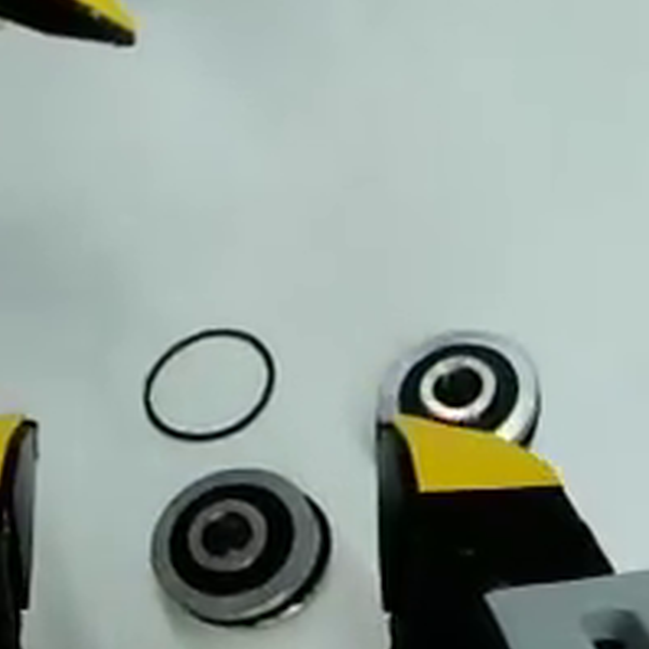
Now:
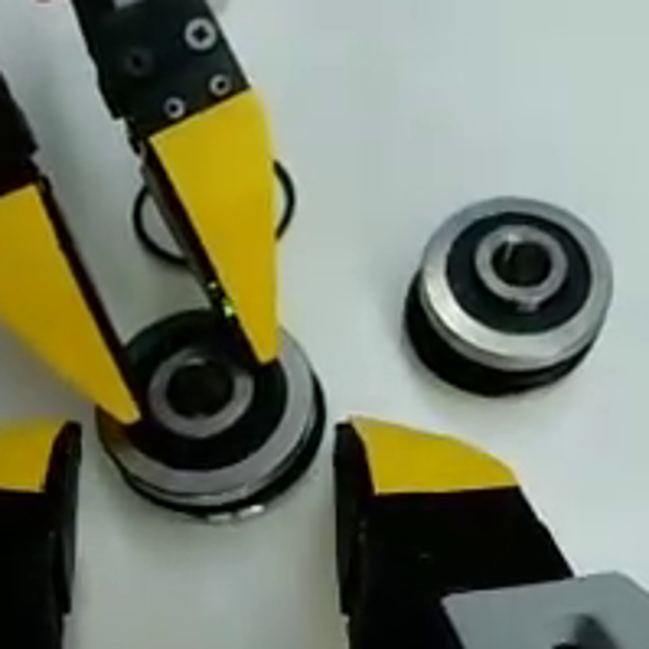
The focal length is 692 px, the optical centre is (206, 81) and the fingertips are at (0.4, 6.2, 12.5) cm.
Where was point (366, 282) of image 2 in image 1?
[343, 417]
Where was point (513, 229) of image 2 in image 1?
[448, 362]
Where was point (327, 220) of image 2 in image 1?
[303, 373]
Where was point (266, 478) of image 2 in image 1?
[293, 585]
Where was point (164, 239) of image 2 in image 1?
[179, 422]
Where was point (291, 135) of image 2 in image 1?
[266, 301]
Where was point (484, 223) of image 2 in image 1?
[425, 361]
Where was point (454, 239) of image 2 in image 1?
[402, 379]
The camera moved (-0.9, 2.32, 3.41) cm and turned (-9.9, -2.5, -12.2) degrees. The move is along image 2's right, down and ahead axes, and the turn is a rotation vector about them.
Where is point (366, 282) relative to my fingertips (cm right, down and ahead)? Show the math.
Same point in image 1: (343, 417)
Lens distortion: noticeable, but triangulation still works here
With the camera's turn undone = (343, 417) rotated by (9.9, 2.5, 12.2) degrees = (306, 305)
Parallax in x = 306 − 366 = -60 px
Pixels from centre = 306 − 206 = 100 px
Depth = (focal length × move right − pixels from centre × move ahead) / parallax = (692 × (-0.9) − 100 × 3.41) / (-60) = (-622.8 − 341) / (-60) = -963.8 / (-60) = 16.1 cm
Right of the camera ≈ 3.9 cm
Down from the camera ≈ 4.9 cm
From the fingertips = (right, down, depth) − fingertips = (3.9, 4.9, 16.1) − (0.4, 6.2, 12.5) = (3.5, -1.3, 3.6) cm
If I closed now, would that point be between the fingertips? no
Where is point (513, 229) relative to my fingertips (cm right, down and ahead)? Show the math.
Same point in image 1: (448, 362)
Lens distortion: noticeable, but triangulation still works here
With the camera's turn undone = (448, 362) rotated by (9.9, 2.5, 12.2) degrees = (417, 279)
Parallax in x = 417 − 513 = -96 px
Pixels from centre = 417 − 206 = 211 px
Depth = (focal length × move right − pixels from centre × move ahead) / parallax = (692 × (-0.9) − 211 × 3.41) / (-96) = (-622.8 − 719.51) / (-96) = -1342.31 / (-96) = 14.0 cm
Right of the camera ≈ 6.8 cm
Down from the camera ≈ 3.3 cm
From the fingertips = (right, down, depth) − fingertips = (6.8, 3.3, 14.0) − (0.4, 6.2, 12.5) = (6.4, -2.9, 1.5) cm
If I closed now, would that point be between the fingertips? no
